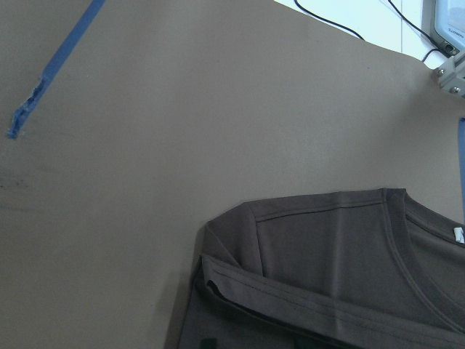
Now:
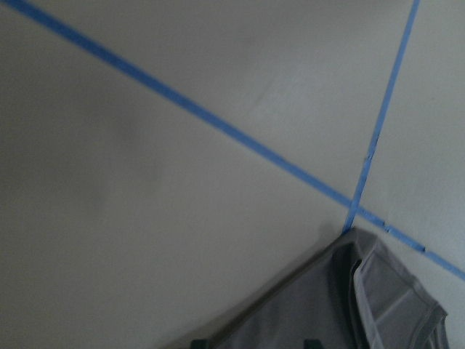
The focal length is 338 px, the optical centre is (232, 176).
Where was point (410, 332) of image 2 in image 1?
out of view
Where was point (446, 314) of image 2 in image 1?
out of view
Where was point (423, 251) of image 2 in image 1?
out of view
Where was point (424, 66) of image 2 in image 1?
out of view
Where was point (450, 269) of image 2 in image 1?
out of view
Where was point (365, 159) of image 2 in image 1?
out of view
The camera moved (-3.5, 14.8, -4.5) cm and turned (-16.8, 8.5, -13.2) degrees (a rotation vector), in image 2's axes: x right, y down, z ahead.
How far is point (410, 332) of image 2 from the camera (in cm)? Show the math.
In image 1: out of view, so can't triangulate
Depth by eye ≈ 38.3 cm
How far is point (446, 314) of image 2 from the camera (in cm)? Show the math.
In image 1: out of view, so can't triangulate
Depth by eye ≈ 41.4 cm
